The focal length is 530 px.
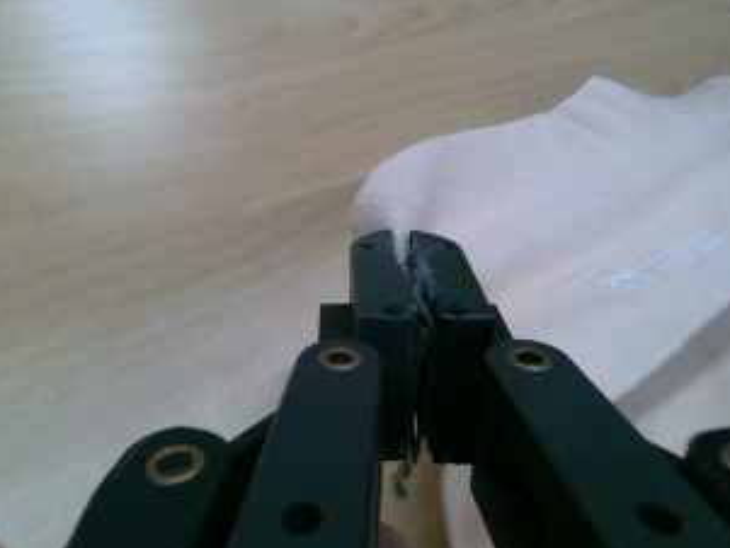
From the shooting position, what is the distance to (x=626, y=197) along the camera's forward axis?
162 mm

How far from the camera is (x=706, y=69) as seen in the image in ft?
1.148

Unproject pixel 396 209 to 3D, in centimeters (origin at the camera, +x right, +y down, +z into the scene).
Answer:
(0.7, -1.5, 12.3)

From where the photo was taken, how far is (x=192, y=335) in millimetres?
153

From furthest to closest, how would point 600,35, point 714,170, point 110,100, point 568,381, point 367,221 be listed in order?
1. point 600,35
2. point 110,100
3. point 714,170
4. point 367,221
5. point 568,381

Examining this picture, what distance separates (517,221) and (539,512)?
0.093 m

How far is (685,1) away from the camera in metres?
0.409

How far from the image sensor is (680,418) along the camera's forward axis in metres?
0.186

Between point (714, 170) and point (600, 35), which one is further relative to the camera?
point (600, 35)

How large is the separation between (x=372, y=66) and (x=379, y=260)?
18.0 centimetres

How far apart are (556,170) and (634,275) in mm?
38

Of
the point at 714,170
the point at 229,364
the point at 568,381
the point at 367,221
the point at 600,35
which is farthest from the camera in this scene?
the point at 600,35

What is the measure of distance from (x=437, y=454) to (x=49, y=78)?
0.197m

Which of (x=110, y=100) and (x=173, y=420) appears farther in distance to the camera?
(x=110, y=100)

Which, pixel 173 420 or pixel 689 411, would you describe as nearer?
pixel 173 420

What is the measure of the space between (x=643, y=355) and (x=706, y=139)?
10.0 centimetres

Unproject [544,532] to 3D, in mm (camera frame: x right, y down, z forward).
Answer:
(21, 30, 61)

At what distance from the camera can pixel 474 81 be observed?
26.7 cm

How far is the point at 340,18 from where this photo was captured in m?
0.266

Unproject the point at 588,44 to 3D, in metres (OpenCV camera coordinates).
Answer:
(0.137, -0.140, 0.324)

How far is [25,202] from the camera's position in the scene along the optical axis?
161 mm

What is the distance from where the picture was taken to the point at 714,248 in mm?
154

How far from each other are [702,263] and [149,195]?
17.1 centimetres
